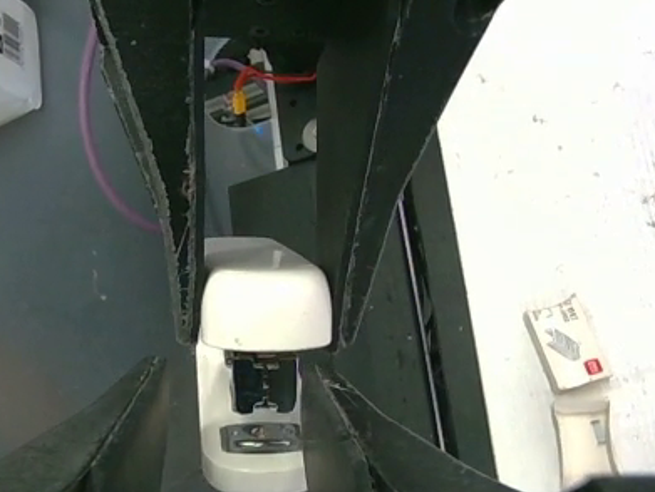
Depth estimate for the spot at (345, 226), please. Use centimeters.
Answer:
The camera is 13.9 cm from the spot at (345, 226).
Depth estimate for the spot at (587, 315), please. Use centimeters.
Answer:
The camera is 42.1 cm from the spot at (587, 315).
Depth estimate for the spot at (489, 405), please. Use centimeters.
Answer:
The camera is 42.5 cm from the spot at (489, 405).
